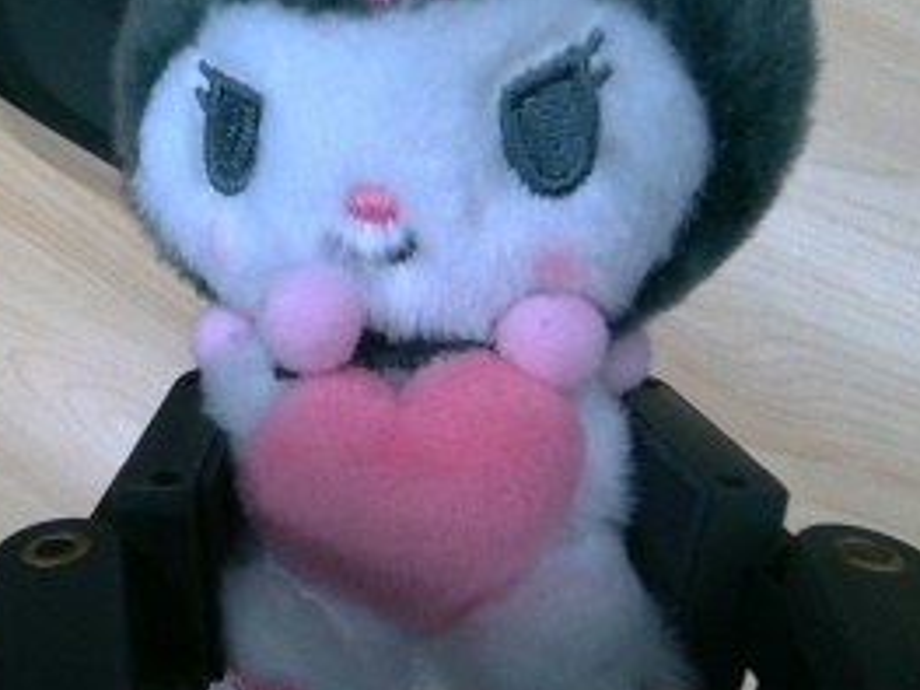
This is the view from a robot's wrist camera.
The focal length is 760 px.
**Question:** Work out how far the small plush toy at column 453, row 159 is from the pink heart at column 407, row 485. In cm, please. Leave out the unit.
**Answer:** 3.1

**Question:** Could you tell me the width of the pink heart at column 407, row 485? In cm, please. Leave out the unit.
**Answer:** 2.9

**Question:** depth from camera for the small plush toy at column 453, row 159
In cm, please. Leave out the unit.
**Answer:** 7.0

